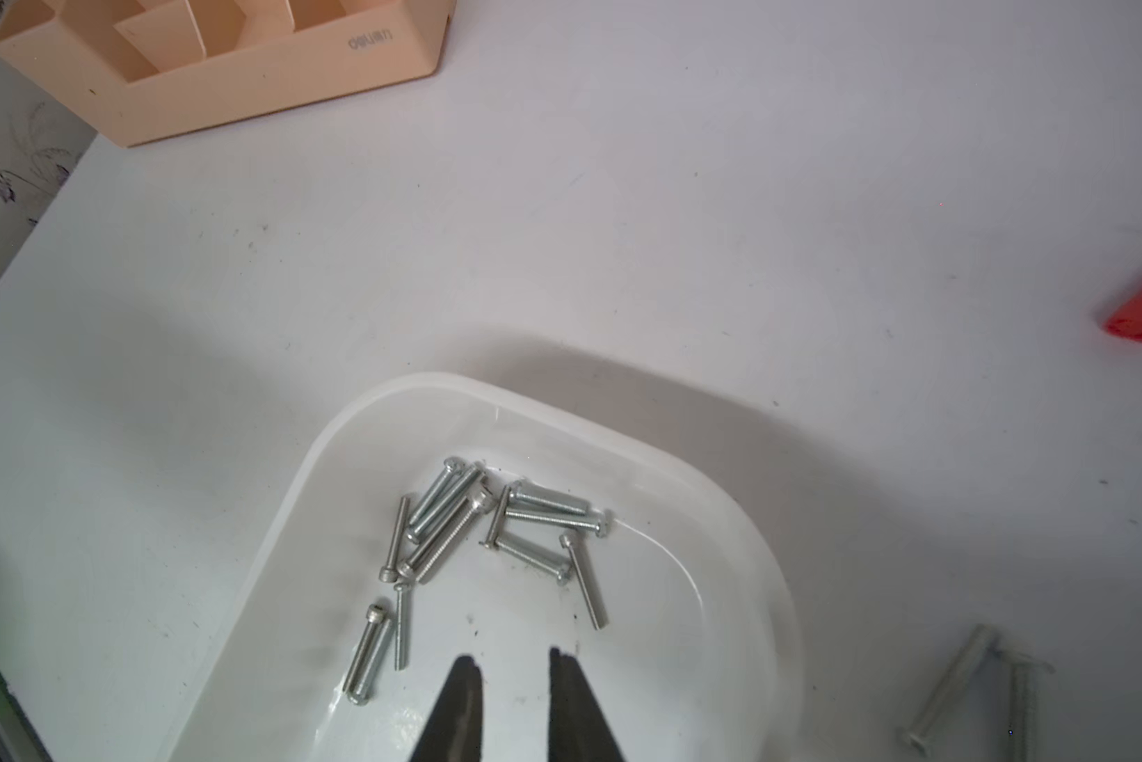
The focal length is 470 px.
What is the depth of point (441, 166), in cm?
29.1
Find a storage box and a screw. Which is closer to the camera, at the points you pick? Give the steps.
Storage box: at (156, 67), depth ~ 37.7 cm
Screw: at (967, 662), depth ~ 14.3 cm
Compare the depths: 14.3 < 37.7
Answer: screw
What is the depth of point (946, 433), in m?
0.163
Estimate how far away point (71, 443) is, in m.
0.332
